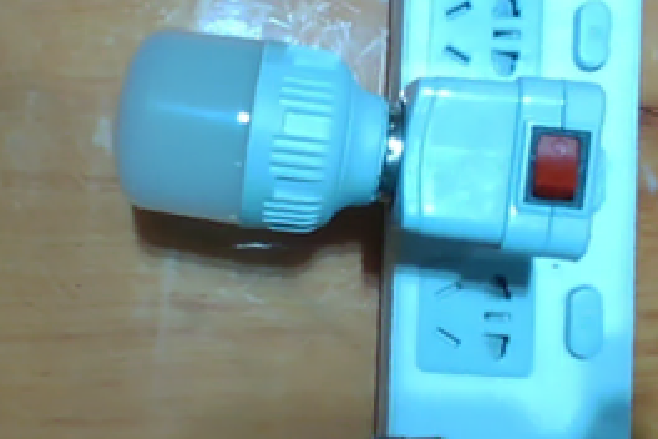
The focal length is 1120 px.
[request] Could you tell me the width of the bulb located at (255, 128)?
[reply] Approx. 4.7 centimeters
[request] What is the length of the bulb located at (255, 128) at its widest or tallest, whichever is longer?
[reply] Approx. 6.8 centimeters
[request] Checking: how far is the bulb located at (255, 128) from my camera right now?
[reply] Approx. 27.5 centimeters
[request] The socket located at (487, 21) or the red switch located at (559, 150), farther from camera?
[reply] The socket
